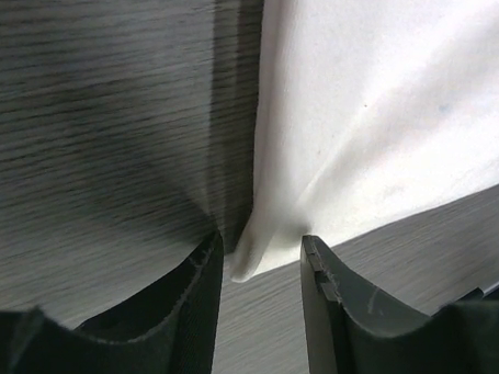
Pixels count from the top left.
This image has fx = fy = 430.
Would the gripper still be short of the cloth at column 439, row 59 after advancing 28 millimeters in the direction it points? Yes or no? yes
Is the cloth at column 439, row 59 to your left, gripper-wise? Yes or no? no
